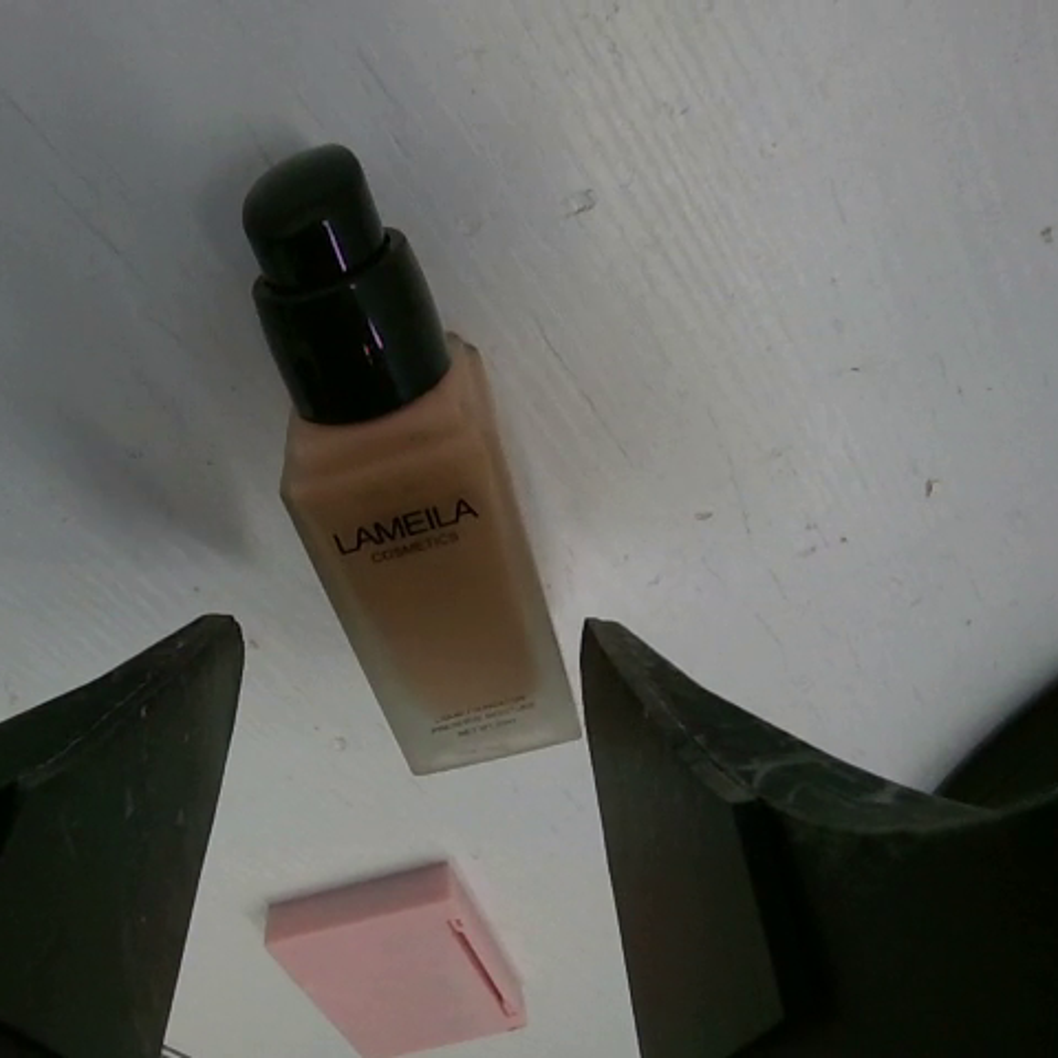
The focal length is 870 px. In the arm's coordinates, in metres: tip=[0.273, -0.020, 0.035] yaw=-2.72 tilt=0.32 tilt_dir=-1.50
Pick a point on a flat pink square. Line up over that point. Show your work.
Flat pink square: at (395, 964)
Going straight down, the gripper lands at: (406, 634)
Gap right in the image: about -0.005 m
Gap up in the image: about -0.130 m
Image right, in the arm's axes = (cos(yaw), sin(yaw)) = (cos(-2.72), sin(-2.72)) = (-0.912, -0.409)
Image up, in the arm's axes = (-sin(yaw), cos(yaw)) = (0.409, -0.912)
Move = gap right * image right + gap up * image up = -0.005 * (-0.912, -0.409) + (-0.130) * (0.409, -0.912) = (-0.049, 0.121) m
New position = tip + move = (0.273, -0.020) + (-0.049, 0.121) = (0.224, 0.101) m
Length of the move = sqrt((-0.049)^2 + 0.121^2) = 0.131 m
Lined up before the move (within 0.02 m)? 0.131 >= 0.02, so no
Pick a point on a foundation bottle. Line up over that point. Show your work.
Foundation bottle: at (411, 552)
Going straight down, the gripper lands at: (406, 634)
Gap right in the image: about 0.001 m
Gap up in the image: about 0.026 m
Image right, in the arm's axes = (cos(yaw), sin(yaw)) = (cos(-2.72), sin(-2.72)) = (-0.912, -0.409)
Image up, in the arm's axes = (-sin(yaw), cos(yaw)) = (0.409, -0.912)
Move = gap right * image right + gap up * image up = 0.001 * (-0.912, -0.409) + 0.026 * (0.409, -0.912) = (0.010, -0.024) m
New position = tip + move = (0.273, -0.020) + (0.010, -0.024) = (0.283, -0.044) m
Length of the move = sqrt(0.010^2 + (-0.024)^2) = 0.026 m
Lined up before the move (within 0.02 m)? 0.026 >= 0.02, so no
